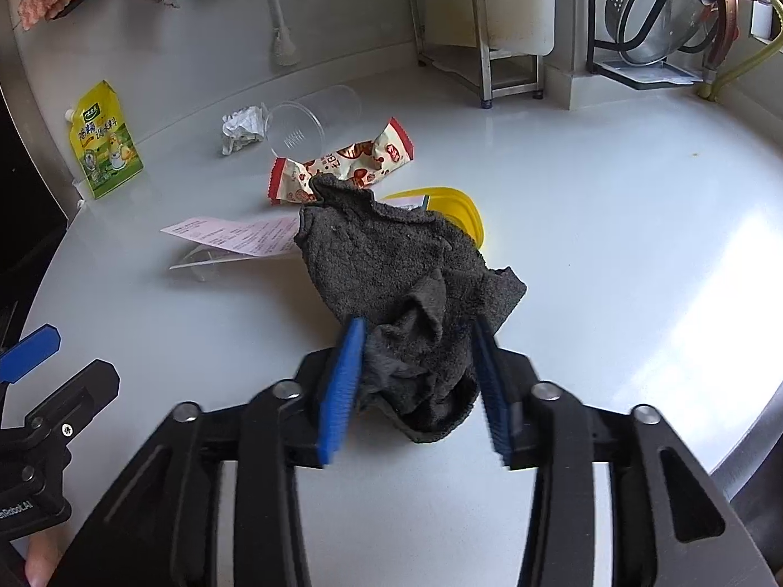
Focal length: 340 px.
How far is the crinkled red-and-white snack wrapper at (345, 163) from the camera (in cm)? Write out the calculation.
Actual size ≈ 12.1 cm
Opposite edges: (268, 191), (411, 141)
Size in pixels = √((411 − 268)² + (191 − 141)²) = 151 px
Distance = focal length × actual size ÷ size in pixels = 340 × 12.1 ÷ 151 = 27.2 cm
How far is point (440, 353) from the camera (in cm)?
12.7
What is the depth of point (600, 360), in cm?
14.5
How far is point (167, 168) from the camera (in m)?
0.39
